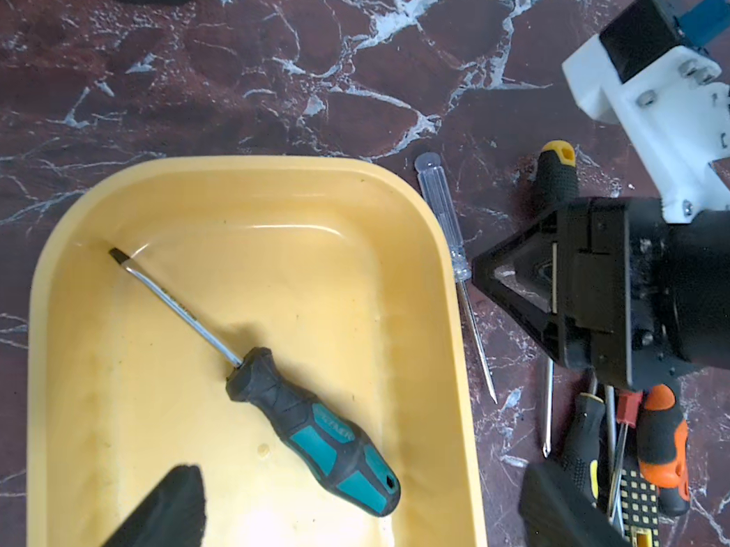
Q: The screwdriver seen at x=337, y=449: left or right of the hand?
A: Left
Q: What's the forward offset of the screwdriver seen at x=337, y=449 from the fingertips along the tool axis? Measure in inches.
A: 3.4 in
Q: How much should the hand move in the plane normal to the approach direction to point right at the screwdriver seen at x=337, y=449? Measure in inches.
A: Left by 0.4 in, down by 3.9 in
